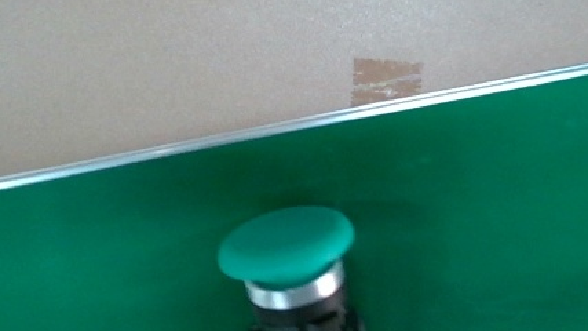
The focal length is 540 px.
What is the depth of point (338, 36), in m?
0.220
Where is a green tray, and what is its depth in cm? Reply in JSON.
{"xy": [523, 214], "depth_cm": 17.0}
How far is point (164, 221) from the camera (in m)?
0.166
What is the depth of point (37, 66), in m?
0.219
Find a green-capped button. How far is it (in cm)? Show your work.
Location: (282, 248)
Edges: (218, 265), (352, 232)
Size in pixels = sqrt((352 - 218)^2 + (265 - 232)^2) = 138 px
Actual size: about 4.1 cm
Depth = focal length * actual size / size in pixels = 540 * 4.1 / 138 = 16.0 cm
